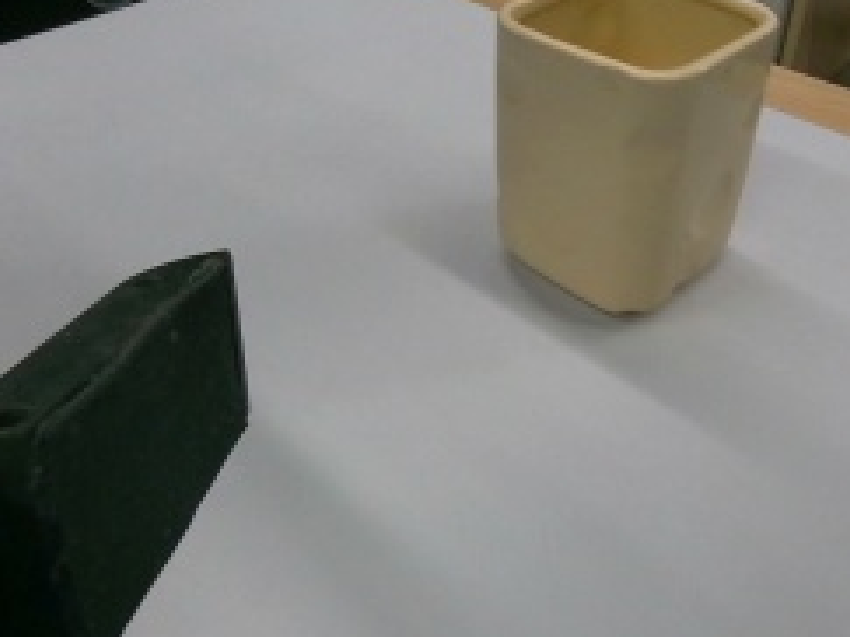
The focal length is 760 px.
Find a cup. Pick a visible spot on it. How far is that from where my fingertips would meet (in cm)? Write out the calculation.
Where the fingertips would meet: at (576, 278), depth ≈ 11.2 cm
Cup: at (631, 138), depth ≈ 24.6 cm
Forward = object depth - fingertip depth = 24.6 - 11.2 = 13.4 cm
Right of the fingertips ≈ 2.8 cm
Down from the fingertips ≈ -3.7 cm
Total distance = √(forward² + right² + down²) = √(13.4² + 2.8² + (-3.7)²) = 14.2 cm
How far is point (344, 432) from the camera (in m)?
0.262
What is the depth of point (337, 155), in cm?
39.8
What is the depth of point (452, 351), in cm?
29.1
